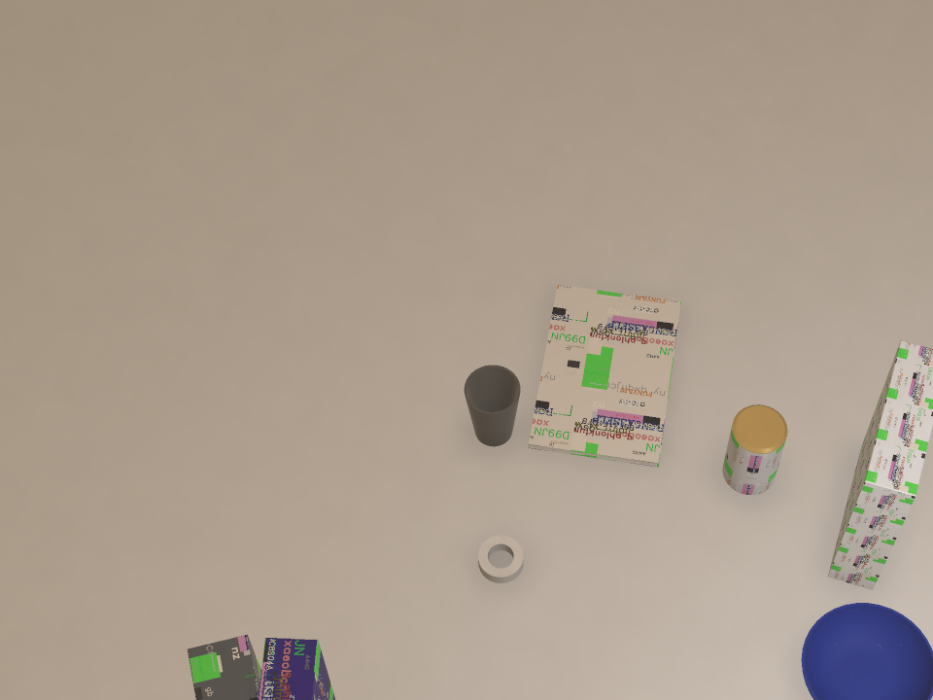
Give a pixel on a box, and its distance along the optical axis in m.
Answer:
(886, 469), 1.843 m

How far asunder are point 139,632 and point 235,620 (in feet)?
0.382

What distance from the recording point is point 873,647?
6.598 ft

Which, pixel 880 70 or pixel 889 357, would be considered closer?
pixel 889 357

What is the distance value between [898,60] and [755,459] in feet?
2.467

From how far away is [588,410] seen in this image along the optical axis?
2.176 meters

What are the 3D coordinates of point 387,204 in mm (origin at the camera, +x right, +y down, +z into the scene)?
(-110, -202, 2362)

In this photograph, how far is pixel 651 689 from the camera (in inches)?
78.67

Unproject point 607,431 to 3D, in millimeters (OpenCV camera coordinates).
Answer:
(179, 103, 2161)

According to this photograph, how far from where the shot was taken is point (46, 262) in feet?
7.644

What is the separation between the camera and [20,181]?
94.55 inches

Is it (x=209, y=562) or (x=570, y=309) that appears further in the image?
(x=570, y=309)

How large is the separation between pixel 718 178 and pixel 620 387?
369 mm

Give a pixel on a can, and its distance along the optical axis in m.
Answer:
[754, 449], 2.019 m

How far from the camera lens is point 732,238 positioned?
2316mm

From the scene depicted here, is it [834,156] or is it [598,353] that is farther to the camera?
[834,156]

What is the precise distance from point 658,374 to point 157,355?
65.8 centimetres

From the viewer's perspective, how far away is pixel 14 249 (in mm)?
2343

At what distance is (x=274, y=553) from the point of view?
6.891 feet
